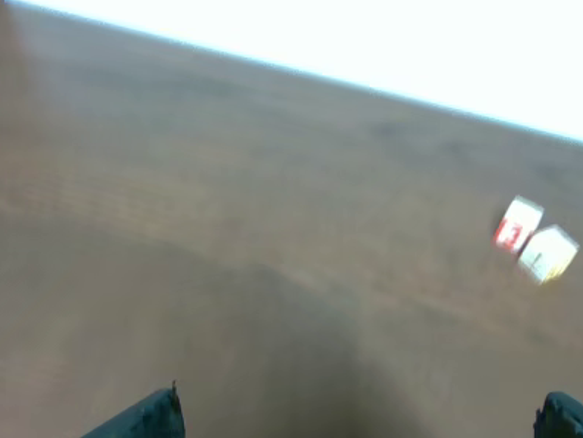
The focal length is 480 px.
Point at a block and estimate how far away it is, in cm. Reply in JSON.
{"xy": [549, 252], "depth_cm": 40.7}
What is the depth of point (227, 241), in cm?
39.1
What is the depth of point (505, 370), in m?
0.347
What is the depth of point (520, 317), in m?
0.386
